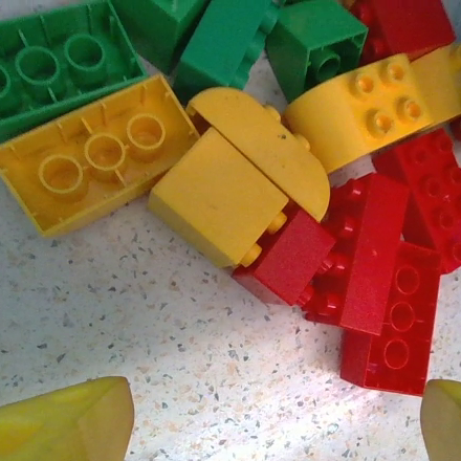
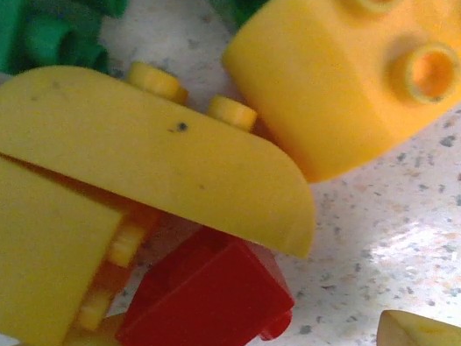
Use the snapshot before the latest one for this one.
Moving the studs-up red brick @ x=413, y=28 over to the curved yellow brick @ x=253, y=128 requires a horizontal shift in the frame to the left.
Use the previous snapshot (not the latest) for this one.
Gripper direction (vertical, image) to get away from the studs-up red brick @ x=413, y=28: down.
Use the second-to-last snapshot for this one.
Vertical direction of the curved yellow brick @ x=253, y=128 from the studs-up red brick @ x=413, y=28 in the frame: down
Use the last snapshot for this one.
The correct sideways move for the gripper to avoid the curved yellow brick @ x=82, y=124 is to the right.
